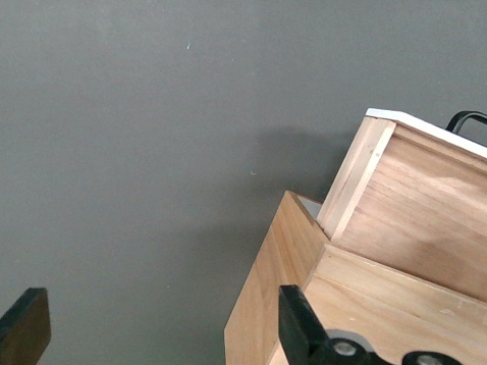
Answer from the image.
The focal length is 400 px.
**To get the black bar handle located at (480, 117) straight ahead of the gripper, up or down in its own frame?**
up

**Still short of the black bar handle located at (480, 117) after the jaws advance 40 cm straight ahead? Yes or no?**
no

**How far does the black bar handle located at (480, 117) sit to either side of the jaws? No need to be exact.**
31 cm to the right

